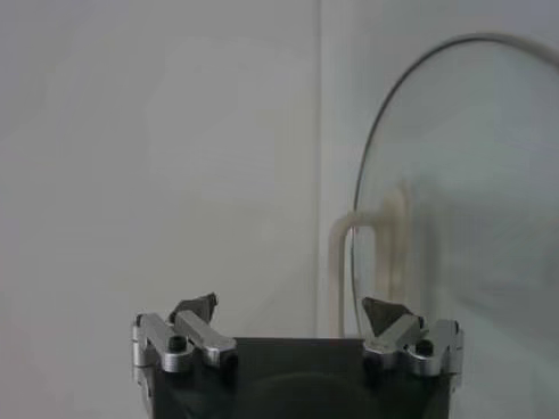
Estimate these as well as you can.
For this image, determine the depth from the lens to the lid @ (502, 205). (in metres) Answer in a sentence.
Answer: The distance from the camera to the lid @ (502, 205) is 0.175 metres.
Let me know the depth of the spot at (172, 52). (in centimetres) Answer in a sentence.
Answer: In camera coordinates, the spot at (172, 52) has a depth of 49.7 centimetres.
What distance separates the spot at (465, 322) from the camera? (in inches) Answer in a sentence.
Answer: The depth of the spot at (465, 322) is 8.0 inches.
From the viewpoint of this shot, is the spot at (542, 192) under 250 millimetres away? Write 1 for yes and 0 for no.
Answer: 1
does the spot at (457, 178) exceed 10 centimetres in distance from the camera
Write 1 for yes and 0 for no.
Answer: 1
